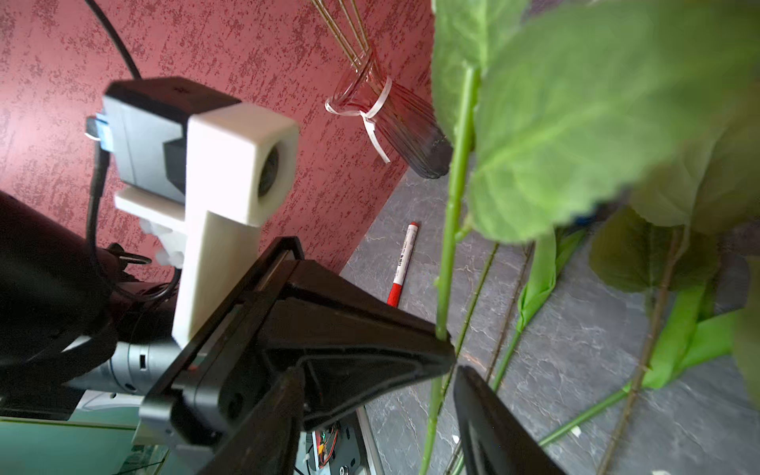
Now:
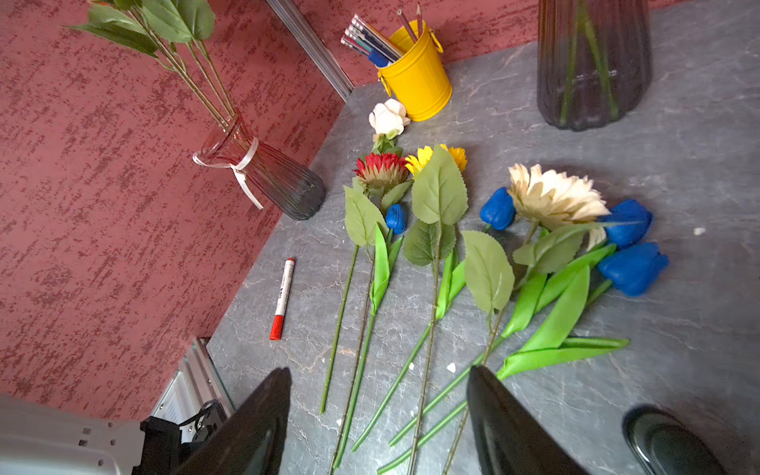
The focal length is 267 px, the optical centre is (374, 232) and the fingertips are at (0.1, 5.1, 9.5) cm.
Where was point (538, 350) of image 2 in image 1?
out of view
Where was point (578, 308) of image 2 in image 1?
out of view
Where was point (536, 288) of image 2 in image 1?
out of view
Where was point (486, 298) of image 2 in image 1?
out of view
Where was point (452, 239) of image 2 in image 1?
[710, 262]
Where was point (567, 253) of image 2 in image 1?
out of view
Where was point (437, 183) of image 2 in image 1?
[708, 157]
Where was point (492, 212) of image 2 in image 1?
out of view
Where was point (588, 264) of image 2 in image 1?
out of view
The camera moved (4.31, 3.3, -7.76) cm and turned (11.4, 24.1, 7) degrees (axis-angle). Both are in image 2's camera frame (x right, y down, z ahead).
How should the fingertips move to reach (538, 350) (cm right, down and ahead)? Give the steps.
In image 1: out of view, so can't triangulate
Depth by eye ≈ 23.7 cm
Right of the camera ≈ 14.6 cm
Down from the camera ≈ 9.8 cm
From the fingertips = (right, down, depth) - fingertips = (14.6, 9.8, 23.7) - (0.1, 5.1, 9.5) = (14.5, 4.7, 14.2) cm
Is that point where the fingertips would close? no
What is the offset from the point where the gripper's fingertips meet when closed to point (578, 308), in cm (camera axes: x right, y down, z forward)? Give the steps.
In image 1: out of view, so can't triangulate
Depth by eye ≈ 22.8 cm
Right of the camera ≈ 17.4 cm
Down from the camera ≈ 6.1 cm
From the fingertips = (right, down, depth) - fingertips = (17.4, 6.1, 22.8) - (0.1, 5.1, 9.5) = (17.3, 1.0, 13.3) cm
Is that point where the fingertips would close? no
